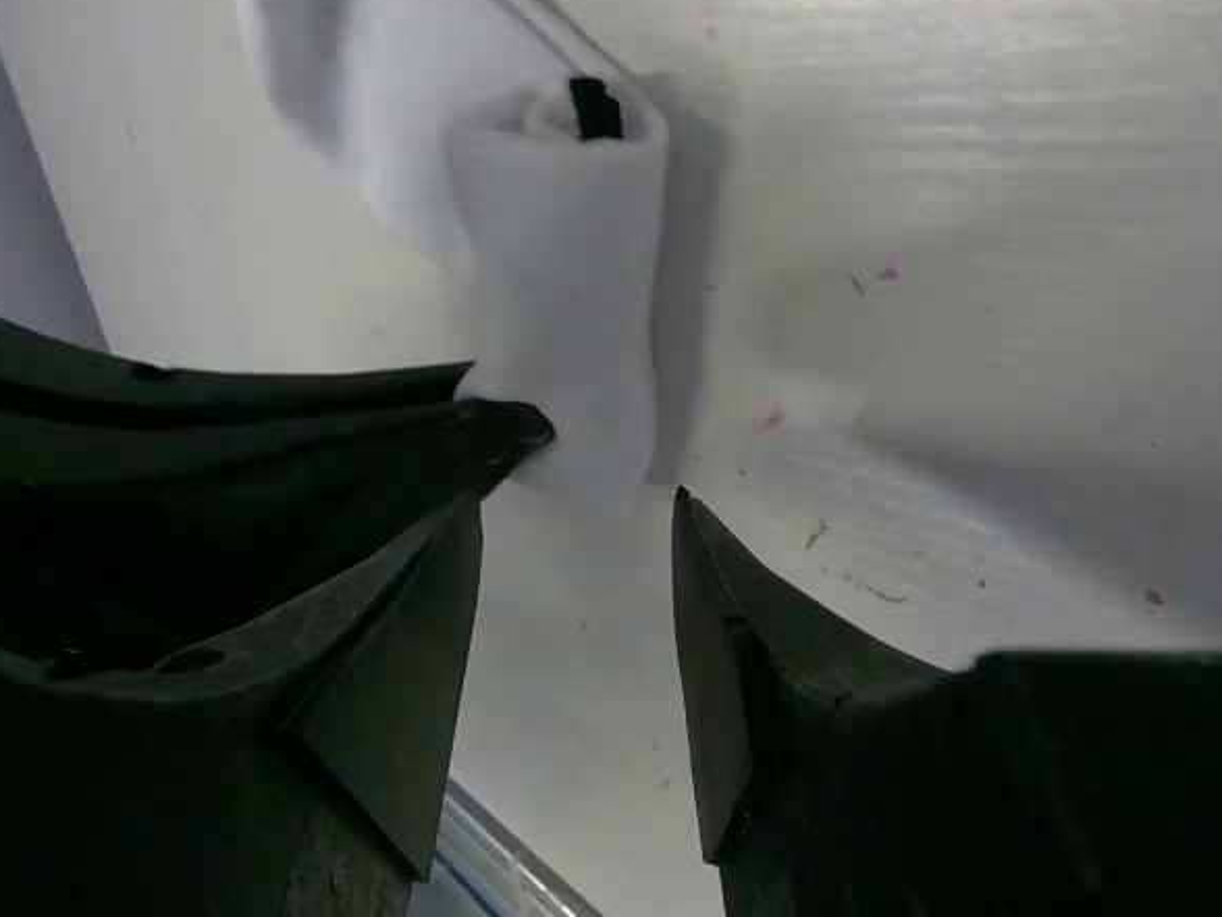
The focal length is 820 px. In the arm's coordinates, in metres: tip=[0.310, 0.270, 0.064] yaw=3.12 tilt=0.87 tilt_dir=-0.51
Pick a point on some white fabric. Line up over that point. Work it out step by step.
White fabric: pixel (412, 63)
Going straight down, the gripper lands at: (747, 421)
Gap right in the image ≈ -0.102 m
Gap up in the image ≈ 0.066 m
Image right, in the arm's axes = (cos(yaw), sin(yaw)) = (cos(3.12), sin(3.12)) = (-1.000, 0.022)
Image up, in the arm's axes = (-sin(yaw), cos(yaw)) = (-0.022, -1.000)
Move = gap right × image right + gap up × image up = -0.102 × (-1.000, 0.022) + 0.066 × (-0.022, -1.000) = (0.101, -0.068) m
Target = tip + move = (0.310, 0.270) + (0.101, -0.068) = (0.411, 0.202) m
Distance to move = √(0.101² + (-0.068)²) = 0.122 m
Lined up to begin with (within 0.02 m)? 0.122 ≥ 0.02, so no
